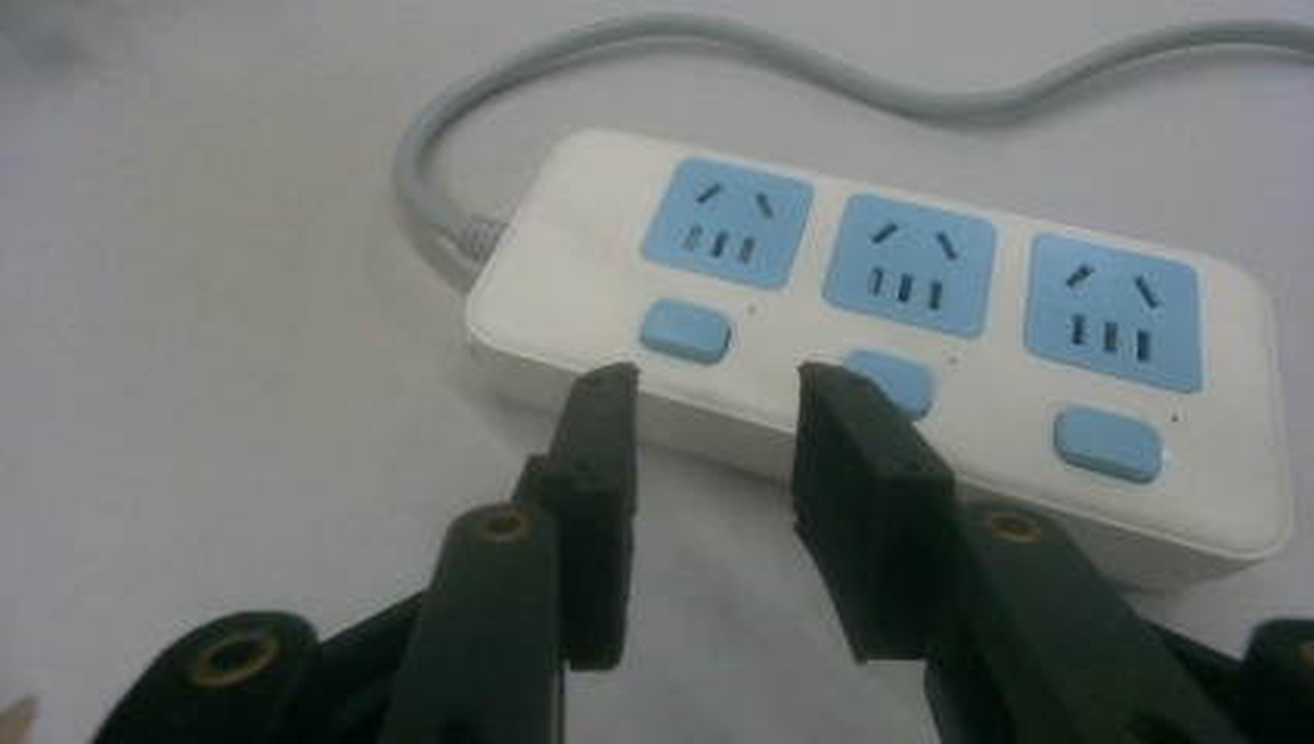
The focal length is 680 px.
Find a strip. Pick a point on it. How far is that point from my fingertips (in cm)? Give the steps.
Where the fingertips would meet: at (709, 411), depth ≈ 11.2 cm
Strip: at (884, 333), depth ≈ 14.2 cm
Forward = object depth - fingertip depth = 14.2 - 11.2 = 3.0 cm
Right of the fingertips ≈ 3.9 cm
Down from the fingertips ≈ -1.5 cm
Total distance = √(forward² + right² + down²) = √(3.0² + 3.9² + (-1.5)²) = 5.1 cm
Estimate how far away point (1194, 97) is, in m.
0.212
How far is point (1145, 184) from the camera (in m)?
0.196
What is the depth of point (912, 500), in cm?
7.3
